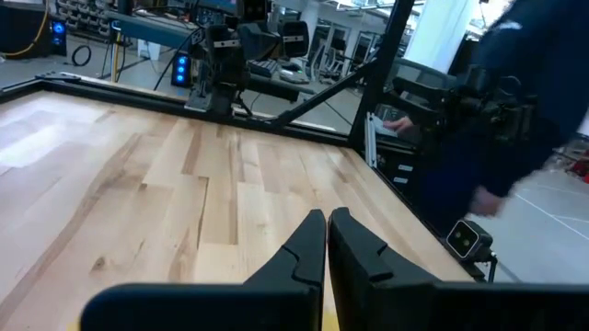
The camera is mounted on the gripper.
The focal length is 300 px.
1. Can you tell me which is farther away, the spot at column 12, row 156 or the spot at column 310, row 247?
the spot at column 12, row 156
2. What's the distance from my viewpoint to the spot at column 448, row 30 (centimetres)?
approx. 365.8 cm
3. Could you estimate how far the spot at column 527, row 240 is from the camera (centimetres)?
approx. 244.3 cm
